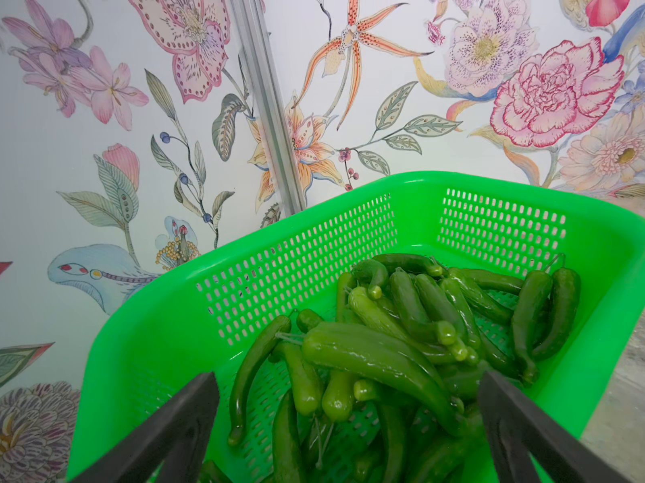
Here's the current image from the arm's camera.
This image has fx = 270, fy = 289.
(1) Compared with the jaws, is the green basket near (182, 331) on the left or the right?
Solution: left
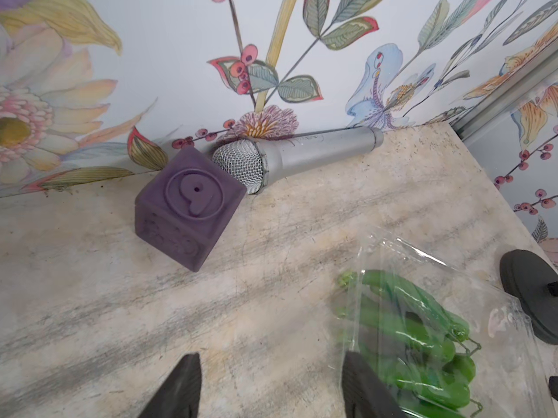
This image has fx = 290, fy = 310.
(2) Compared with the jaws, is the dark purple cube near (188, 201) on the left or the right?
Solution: left
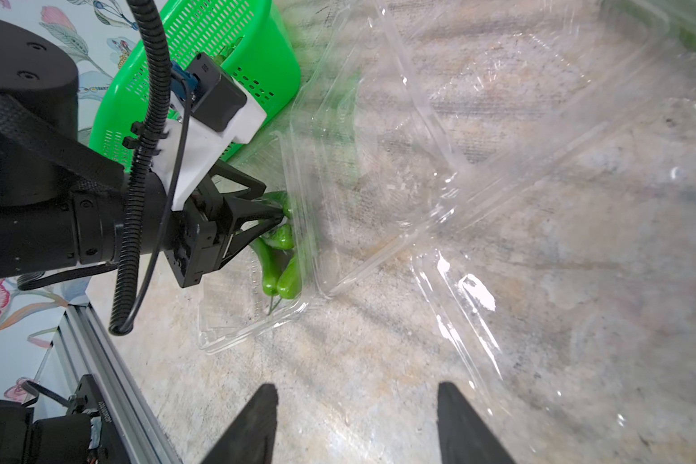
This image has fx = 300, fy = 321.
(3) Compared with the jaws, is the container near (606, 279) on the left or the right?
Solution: right
